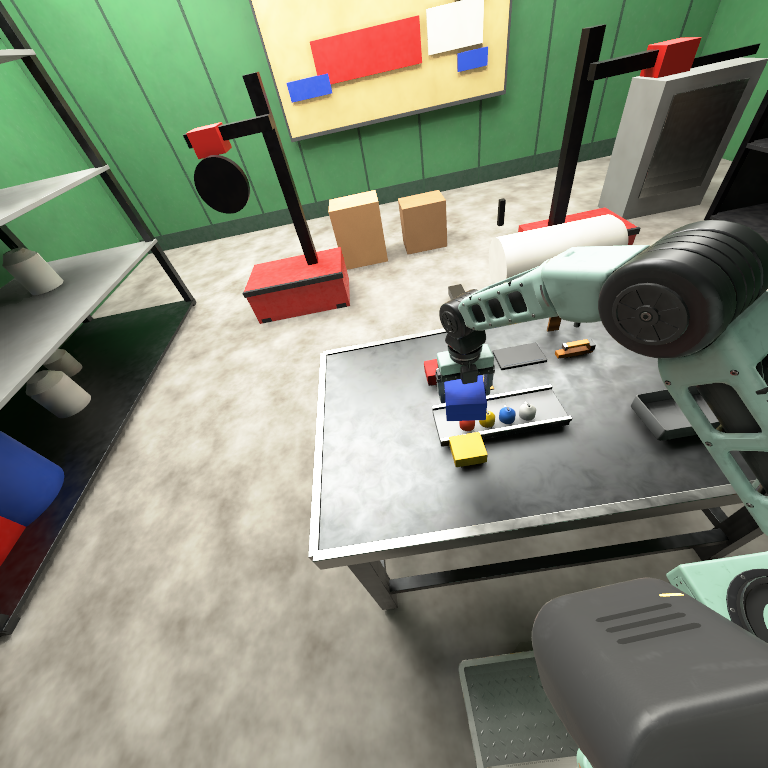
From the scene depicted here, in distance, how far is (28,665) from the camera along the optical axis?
155.4 cm

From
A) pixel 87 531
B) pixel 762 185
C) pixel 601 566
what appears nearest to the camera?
pixel 601 566

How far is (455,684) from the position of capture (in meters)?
1.271

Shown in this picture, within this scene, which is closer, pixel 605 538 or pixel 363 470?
pixel 363 470

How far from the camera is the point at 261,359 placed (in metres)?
2.878

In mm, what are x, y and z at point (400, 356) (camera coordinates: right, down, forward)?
(65, -108, 1322)

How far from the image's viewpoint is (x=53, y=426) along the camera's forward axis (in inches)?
103.08

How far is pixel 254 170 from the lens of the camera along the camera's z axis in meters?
4.598

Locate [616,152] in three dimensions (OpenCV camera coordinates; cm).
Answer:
(234.3, -233.3, 339.2)

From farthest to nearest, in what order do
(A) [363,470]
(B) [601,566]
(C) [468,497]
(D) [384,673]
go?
1. (B) [601,566]
2. (D) [384,673]
3. (A) [363,470]
4. (C) [468,497]

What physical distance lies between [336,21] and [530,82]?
7.952 ft

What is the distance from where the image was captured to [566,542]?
1.538 m

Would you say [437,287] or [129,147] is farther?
[129,147]

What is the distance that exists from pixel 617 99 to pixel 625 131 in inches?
75.78

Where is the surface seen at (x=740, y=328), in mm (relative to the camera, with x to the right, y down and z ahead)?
(295, -46, 279)

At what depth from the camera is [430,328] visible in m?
2.788

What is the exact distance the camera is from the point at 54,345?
2116 millimetres

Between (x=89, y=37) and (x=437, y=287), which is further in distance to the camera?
(x=89, y=37)

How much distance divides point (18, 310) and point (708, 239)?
12.785ft

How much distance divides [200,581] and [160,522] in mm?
499

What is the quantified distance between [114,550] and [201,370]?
147.1cm

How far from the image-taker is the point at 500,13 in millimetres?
3696

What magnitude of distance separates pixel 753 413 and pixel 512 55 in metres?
5.573
